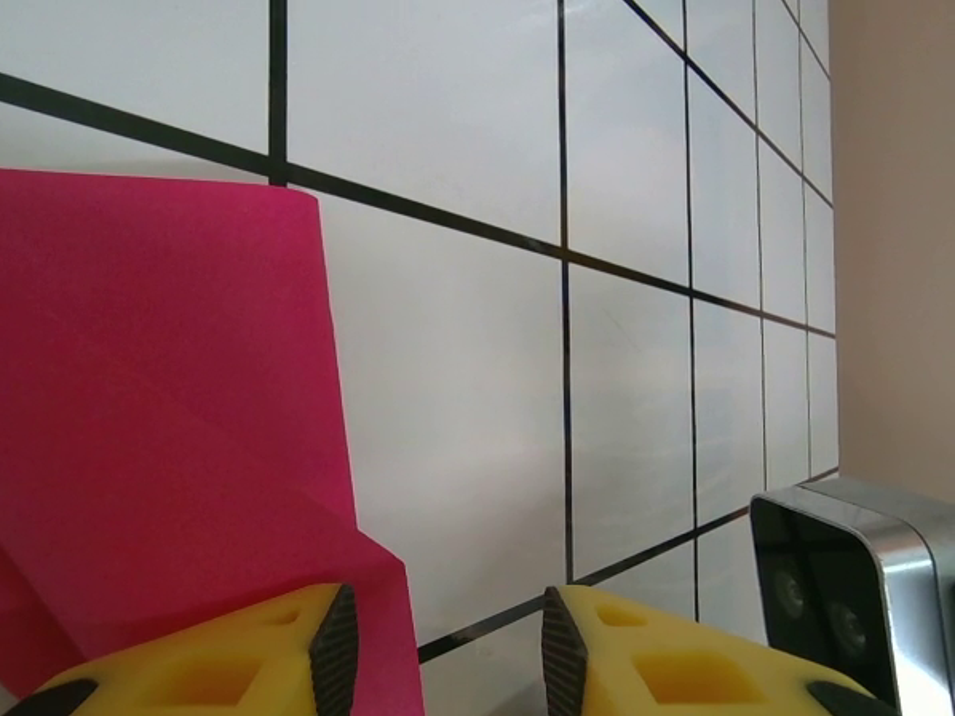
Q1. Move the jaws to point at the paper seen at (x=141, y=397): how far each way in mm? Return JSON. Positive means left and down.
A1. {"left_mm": 44, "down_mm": -31}

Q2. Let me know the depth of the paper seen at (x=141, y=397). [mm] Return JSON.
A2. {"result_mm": 89}

